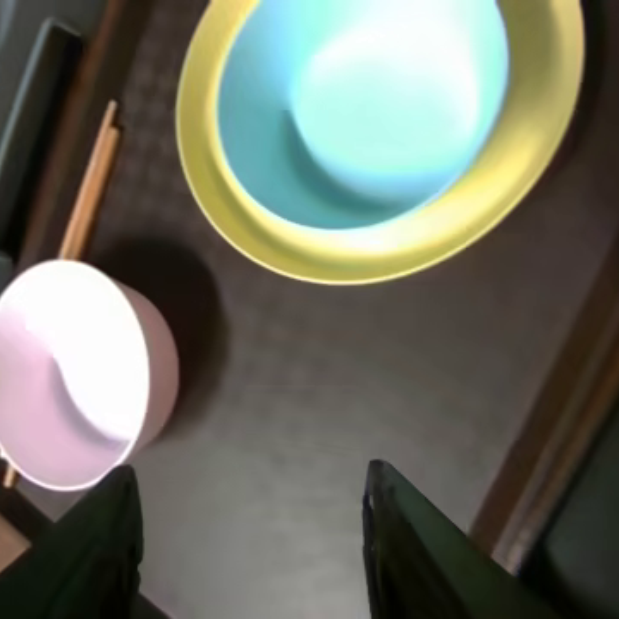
**Left or right of the gripper: the yellow plate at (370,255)?**
right

**Robot self-check: advance 30 cm in gripper direction; still short of the yellow plate?**
no

